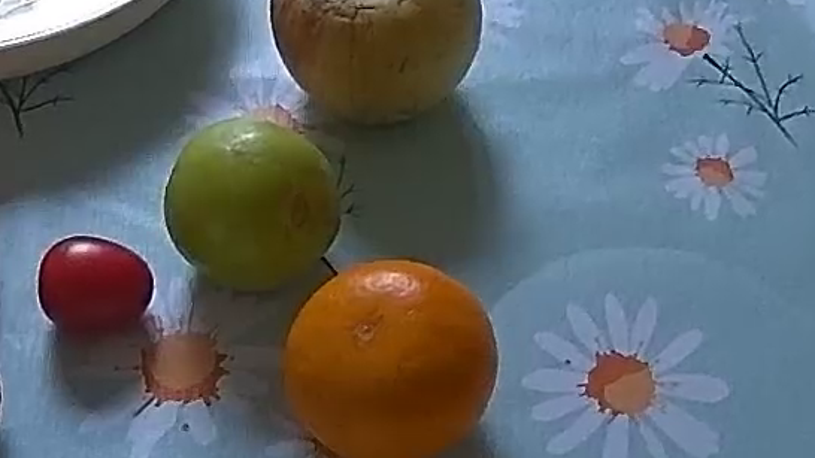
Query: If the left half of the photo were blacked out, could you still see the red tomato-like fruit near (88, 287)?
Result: no
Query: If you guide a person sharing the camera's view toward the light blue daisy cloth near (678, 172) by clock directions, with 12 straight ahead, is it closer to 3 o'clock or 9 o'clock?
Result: 3 o'clock
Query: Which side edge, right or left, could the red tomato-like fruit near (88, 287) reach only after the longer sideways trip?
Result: right
